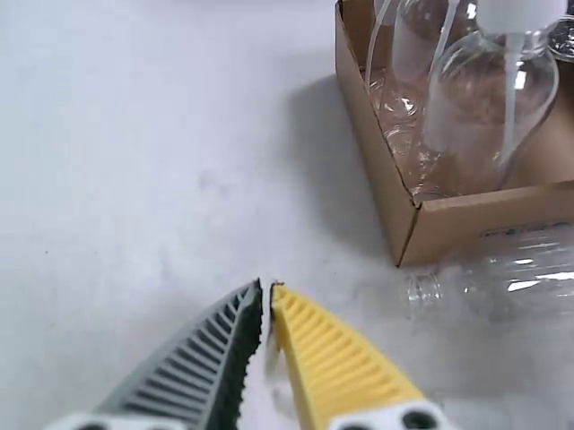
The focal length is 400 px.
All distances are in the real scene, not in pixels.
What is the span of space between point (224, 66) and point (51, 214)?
0.503ft

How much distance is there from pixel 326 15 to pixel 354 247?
0.207 meters

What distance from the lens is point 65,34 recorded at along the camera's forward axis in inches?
13.11

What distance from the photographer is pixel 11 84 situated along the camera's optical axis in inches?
11.95

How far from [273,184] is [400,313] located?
9.6 cm

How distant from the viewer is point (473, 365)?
171 mm

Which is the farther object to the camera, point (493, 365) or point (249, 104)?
point (249, 104)

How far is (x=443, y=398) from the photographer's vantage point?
0.166m

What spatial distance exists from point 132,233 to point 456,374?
17.5cm

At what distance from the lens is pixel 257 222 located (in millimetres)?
215

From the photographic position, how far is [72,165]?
0.251 m

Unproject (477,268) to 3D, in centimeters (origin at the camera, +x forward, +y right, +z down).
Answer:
(19.2, 8.9, 2.5)

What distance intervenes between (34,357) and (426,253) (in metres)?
0.188

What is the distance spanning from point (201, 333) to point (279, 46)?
0.253 metres

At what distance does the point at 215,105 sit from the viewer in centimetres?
27.3

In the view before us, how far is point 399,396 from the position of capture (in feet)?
0.282

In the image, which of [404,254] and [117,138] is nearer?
[404,254]

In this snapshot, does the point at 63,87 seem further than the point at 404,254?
Yes

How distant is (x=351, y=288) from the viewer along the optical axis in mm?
191

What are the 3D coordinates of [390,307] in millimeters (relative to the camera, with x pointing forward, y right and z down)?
(186, 47, 42)

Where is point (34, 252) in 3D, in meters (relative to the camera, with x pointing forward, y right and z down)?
(0.220, -0.137, 0.019)
